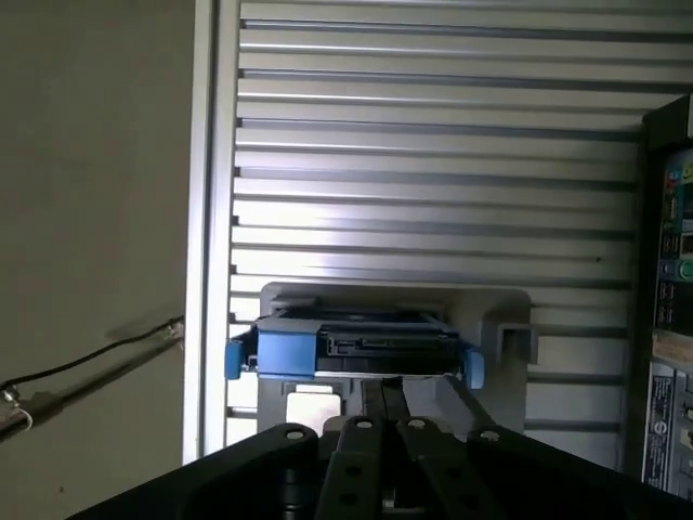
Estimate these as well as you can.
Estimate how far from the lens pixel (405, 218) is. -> 34.9 centimeters
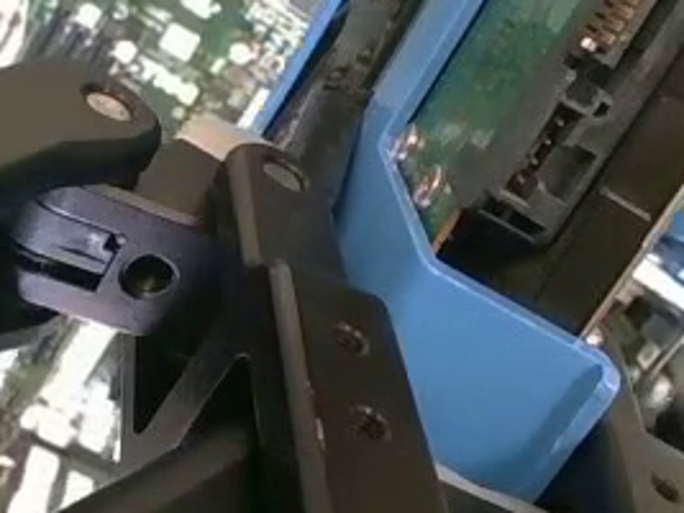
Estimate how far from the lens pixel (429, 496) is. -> 8.1 centimeters
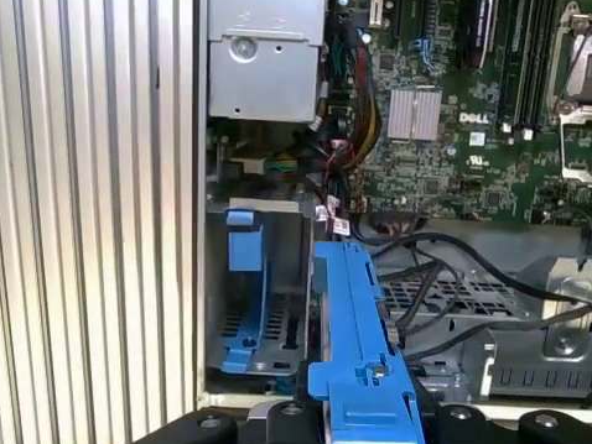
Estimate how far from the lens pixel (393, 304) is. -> 41.6 centimeters
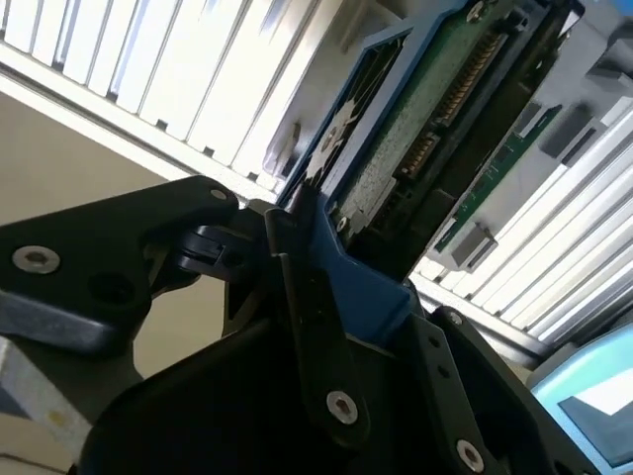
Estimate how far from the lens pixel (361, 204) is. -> 12.3 centimeters
